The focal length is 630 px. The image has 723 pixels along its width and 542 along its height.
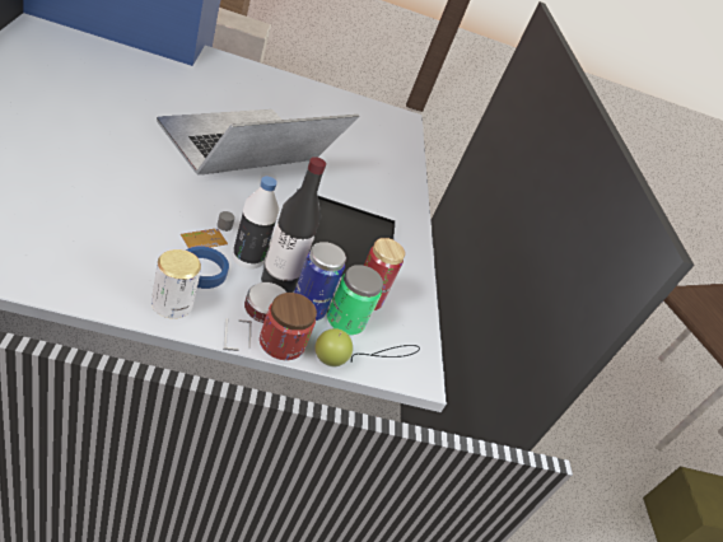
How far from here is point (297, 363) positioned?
1.17 metres

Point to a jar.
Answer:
[288,326]

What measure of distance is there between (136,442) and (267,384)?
130.5 centimetres

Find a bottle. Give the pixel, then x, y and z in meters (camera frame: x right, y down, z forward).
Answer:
(256, 225), at (-0.204, -0.088, 1.234)

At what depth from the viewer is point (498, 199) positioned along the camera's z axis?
1769 mm

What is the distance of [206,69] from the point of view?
1868 millimetres

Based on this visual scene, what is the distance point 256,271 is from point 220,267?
0.07 m

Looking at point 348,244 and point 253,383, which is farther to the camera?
point 253,383

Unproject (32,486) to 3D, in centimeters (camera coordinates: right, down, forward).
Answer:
(-42.7, 28.0, 83.0)

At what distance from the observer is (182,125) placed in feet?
5.22

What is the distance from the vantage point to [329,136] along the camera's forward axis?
1.57 meters

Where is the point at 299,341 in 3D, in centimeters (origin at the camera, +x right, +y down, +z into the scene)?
(-11.0, 12.5, 113.0)

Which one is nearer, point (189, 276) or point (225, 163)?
point (189, 276)

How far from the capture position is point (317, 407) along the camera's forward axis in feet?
2.38

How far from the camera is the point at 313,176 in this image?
1.12 metres

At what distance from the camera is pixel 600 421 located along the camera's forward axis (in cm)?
241.2

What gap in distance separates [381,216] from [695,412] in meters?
1.47

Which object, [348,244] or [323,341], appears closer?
[323,341]

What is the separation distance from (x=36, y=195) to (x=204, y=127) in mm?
477
